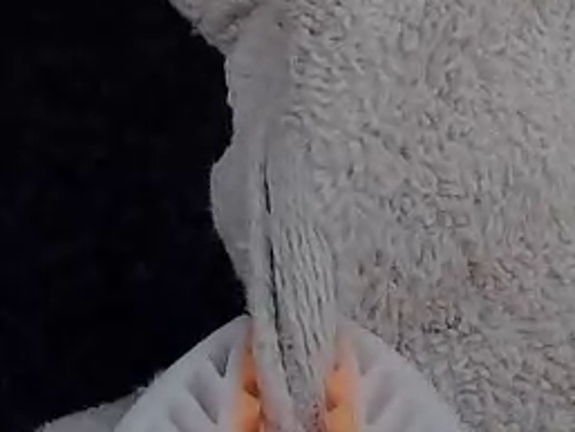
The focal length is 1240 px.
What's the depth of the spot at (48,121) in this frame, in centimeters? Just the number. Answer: 20.7
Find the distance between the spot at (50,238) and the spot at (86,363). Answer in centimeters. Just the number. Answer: 2.2
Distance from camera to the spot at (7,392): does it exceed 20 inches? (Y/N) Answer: N
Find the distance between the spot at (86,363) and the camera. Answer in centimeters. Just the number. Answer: 19.1
